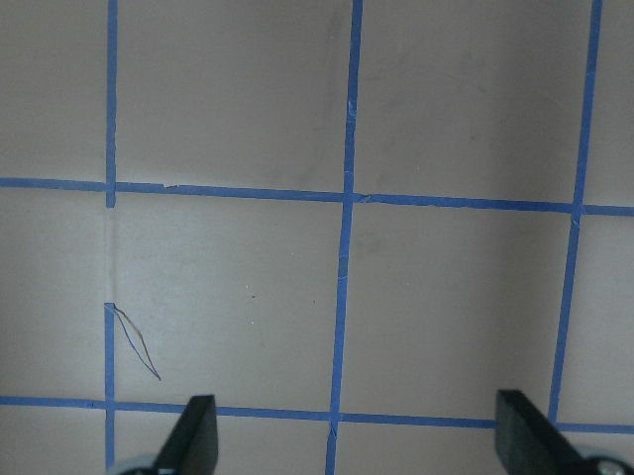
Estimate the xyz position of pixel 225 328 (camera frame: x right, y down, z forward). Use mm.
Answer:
(-101, 98, 496)

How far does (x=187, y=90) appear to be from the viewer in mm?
466

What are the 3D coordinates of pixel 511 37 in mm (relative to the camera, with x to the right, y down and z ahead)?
(192, -200, 458)

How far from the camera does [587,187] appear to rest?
18.75 inches

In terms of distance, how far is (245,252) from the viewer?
0.49m

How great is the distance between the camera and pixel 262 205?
18.89 inches

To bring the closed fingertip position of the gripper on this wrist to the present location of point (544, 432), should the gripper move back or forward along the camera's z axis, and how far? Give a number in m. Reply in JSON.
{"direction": "back", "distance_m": 0.043}

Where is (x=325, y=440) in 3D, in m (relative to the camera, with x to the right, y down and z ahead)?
(0.007, 0.226, 0.511)

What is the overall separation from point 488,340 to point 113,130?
45.2cm

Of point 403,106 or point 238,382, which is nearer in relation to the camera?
point 403,106

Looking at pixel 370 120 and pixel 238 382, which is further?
pixel 238 382

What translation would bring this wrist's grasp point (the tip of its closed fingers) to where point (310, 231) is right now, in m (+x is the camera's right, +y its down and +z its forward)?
(-0.021, -0.064, 0.323)

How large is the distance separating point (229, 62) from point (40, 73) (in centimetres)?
19.3

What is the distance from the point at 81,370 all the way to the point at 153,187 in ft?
0.71

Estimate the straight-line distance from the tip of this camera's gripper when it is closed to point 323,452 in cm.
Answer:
39.7

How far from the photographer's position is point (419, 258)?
486 millimetres

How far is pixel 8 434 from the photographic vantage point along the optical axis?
1.677ft

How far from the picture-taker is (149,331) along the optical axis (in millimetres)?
497

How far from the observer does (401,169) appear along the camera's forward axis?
0.47 metres

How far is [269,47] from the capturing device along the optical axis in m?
0.46

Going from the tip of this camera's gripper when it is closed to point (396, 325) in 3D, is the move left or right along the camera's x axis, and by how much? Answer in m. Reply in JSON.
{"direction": "right", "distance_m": 0.072}

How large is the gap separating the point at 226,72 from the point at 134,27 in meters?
0.10

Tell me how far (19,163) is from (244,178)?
234mm

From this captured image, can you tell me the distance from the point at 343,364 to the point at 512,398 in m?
0.38
